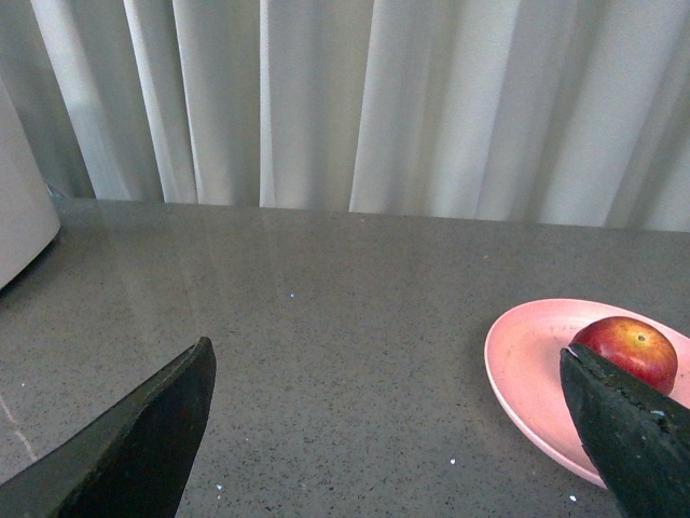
**Question:** What's nearer the camera in this picture, the surface at column 86, row 411 or the surface at column 651, row 68?
**Answer:** surface at column 86, row 411

**Question:** Does the camera see the surface at column 639, row 281 from a shorter distance than the surface at column 559, row 304? Yes or no?
**Answer:** no

**Question:** what's the real distance the surface at column 86, row 411 to the surface at column 559, row 304
Answer in inches. A rough figure will do.
**Answer:** 19

**Question:** Which lies at the greater depth: the surface at column 264, row 491 or the surface at column 626, row 51?
**Answer:** surface at column 626, row 51

**Question:** How far off is the surface at column 22, row 259 from whoever took this picture, in inches? A rough figure will do.
**Answer:** 22

**Question:** What's the as-the-crow-flies distance from the surface at column 264, row 491 to the surface at column 22, row 259, in inches? A rough figure will do.
**Answer:** 18

